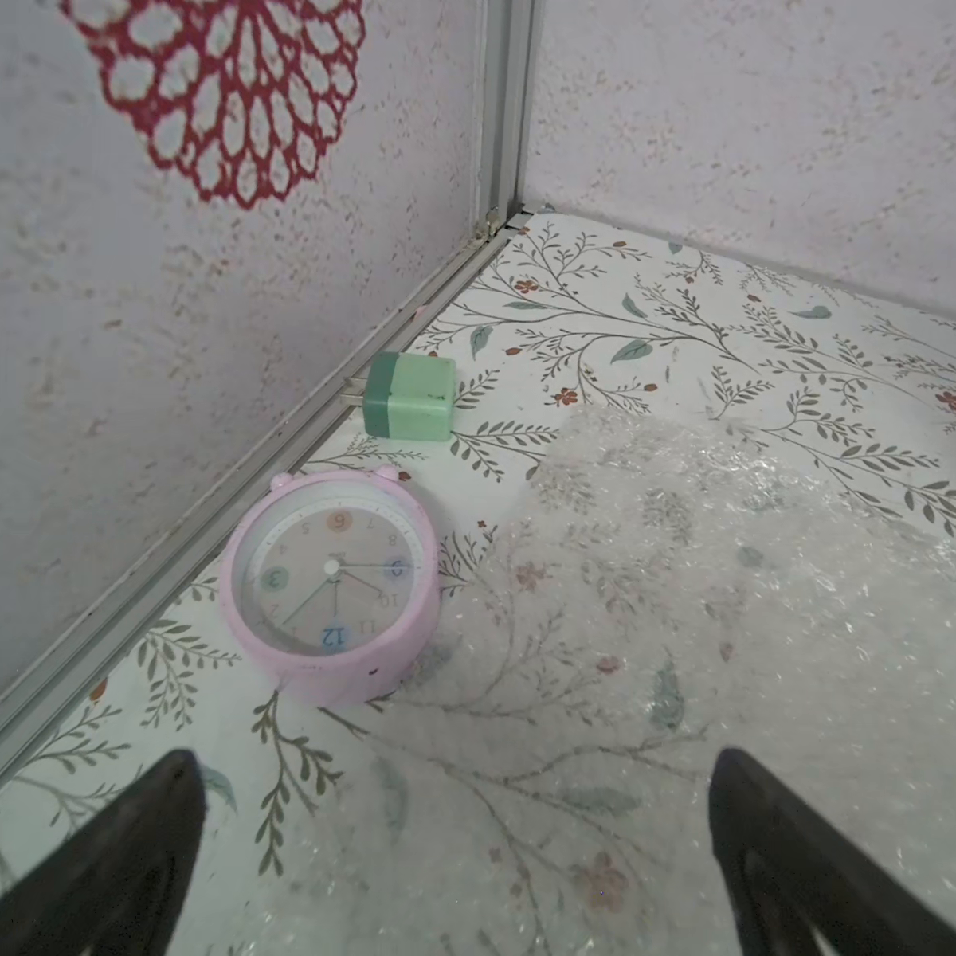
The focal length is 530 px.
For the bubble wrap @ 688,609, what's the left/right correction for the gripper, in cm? 9.5 right
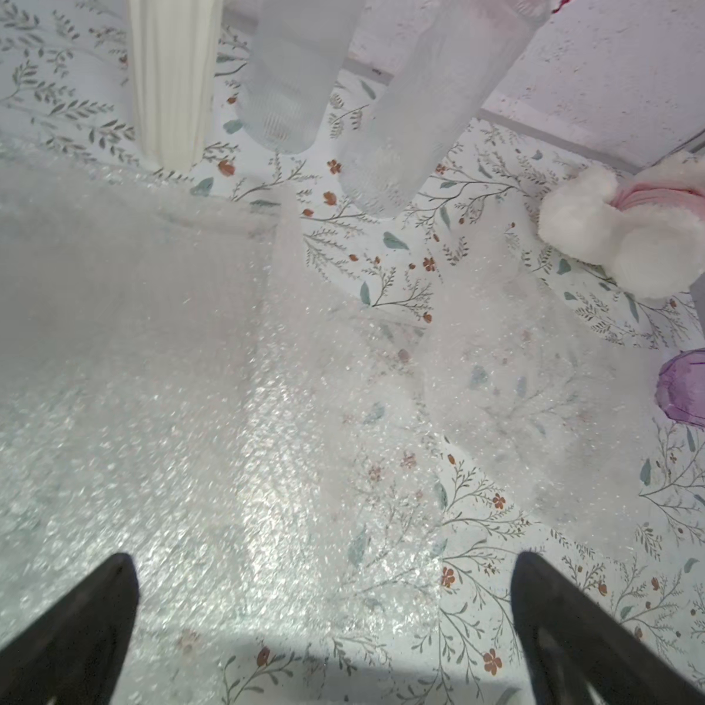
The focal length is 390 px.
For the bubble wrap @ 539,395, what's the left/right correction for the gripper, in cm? 23.0 right
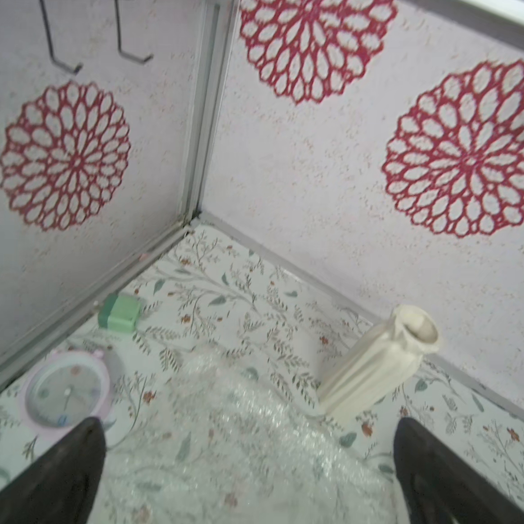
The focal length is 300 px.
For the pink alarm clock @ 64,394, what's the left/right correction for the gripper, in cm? 19.5 left
